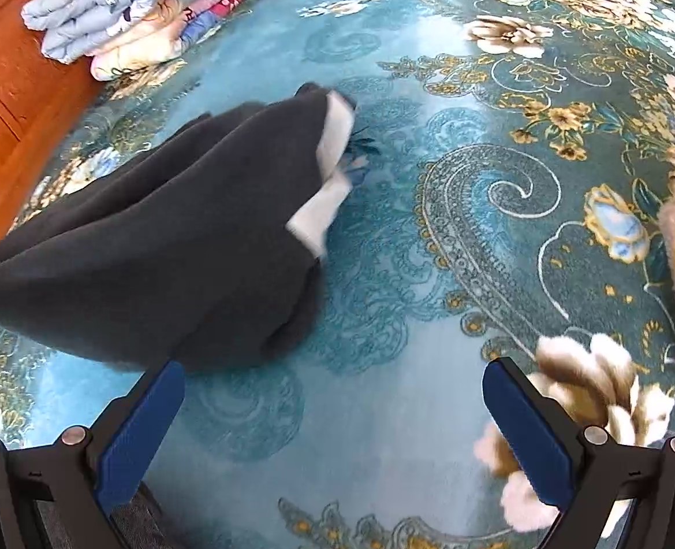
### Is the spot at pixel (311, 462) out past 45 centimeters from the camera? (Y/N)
N

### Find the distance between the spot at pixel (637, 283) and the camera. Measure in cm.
22.1

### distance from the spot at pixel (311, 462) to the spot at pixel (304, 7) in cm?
88.2

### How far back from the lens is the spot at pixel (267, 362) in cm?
28.8

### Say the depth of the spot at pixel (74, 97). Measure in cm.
74.8

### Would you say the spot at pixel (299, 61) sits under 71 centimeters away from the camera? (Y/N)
Y

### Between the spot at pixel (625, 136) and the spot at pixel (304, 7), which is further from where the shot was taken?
spot at pixel (304, 7)

